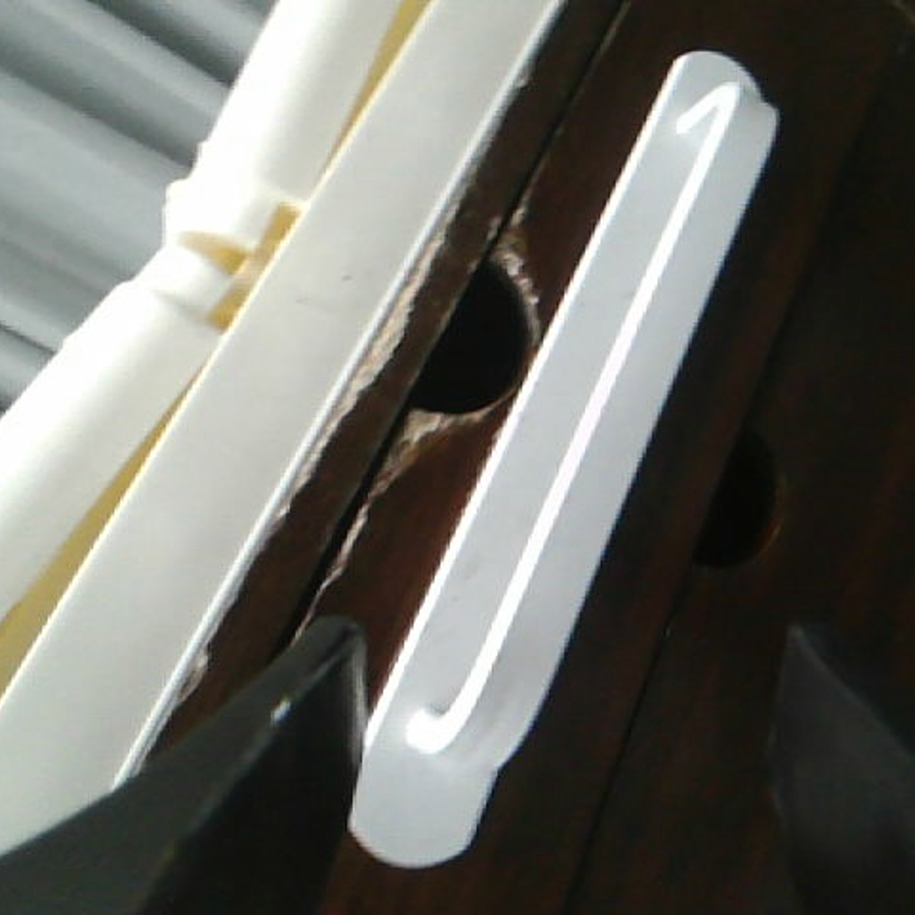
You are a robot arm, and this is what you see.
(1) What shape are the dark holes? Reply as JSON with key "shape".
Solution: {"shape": "round"}
(2) The white bar handle @ (570, 437) — depth, in cm?
Solution: Approx. 19.9 cm.
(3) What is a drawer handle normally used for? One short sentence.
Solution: It is used for pulling a drawer open or pushing it shut.
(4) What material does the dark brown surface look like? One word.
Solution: Wood
